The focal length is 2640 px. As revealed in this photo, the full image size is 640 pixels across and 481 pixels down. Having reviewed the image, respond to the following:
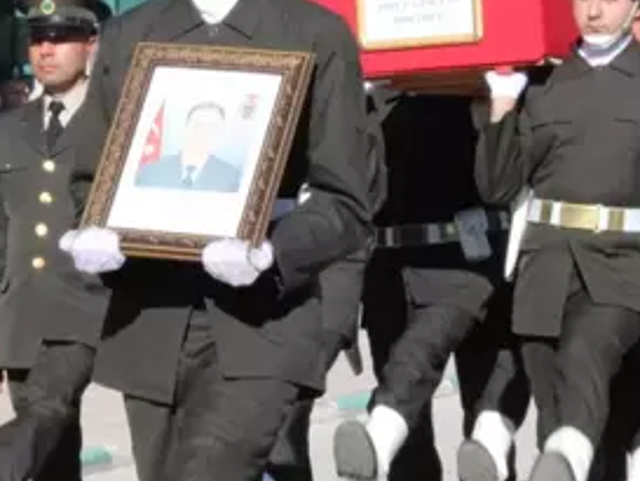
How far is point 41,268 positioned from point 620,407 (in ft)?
6.33

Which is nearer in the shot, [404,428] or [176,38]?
[176,38]

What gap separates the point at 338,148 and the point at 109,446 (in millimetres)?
7445

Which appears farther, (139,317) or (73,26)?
(73,26)

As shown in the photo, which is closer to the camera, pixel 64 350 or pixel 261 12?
pixel 261 12

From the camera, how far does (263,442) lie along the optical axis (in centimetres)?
580

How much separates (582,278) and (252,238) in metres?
2.64

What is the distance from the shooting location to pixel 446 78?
8.57 metres

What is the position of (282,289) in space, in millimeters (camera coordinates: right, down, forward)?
(-82, 107, 5770)

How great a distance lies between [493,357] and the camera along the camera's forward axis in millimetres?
9227

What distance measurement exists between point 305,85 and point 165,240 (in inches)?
18.4

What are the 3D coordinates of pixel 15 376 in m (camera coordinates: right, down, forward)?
(-0.93, 0.41, 8.02)

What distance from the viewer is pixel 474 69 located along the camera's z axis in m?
8.40

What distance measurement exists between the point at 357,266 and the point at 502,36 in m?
2.04

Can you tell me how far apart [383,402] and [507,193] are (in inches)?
33.2

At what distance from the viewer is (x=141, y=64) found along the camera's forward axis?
5.85 metres

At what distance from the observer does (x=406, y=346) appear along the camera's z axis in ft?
28.5

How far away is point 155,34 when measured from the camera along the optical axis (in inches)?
238

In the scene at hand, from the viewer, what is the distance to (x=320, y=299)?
6.06 m

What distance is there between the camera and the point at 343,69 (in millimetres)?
5952

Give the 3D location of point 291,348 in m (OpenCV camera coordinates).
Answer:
(-0.06, 0.24, 5.87)
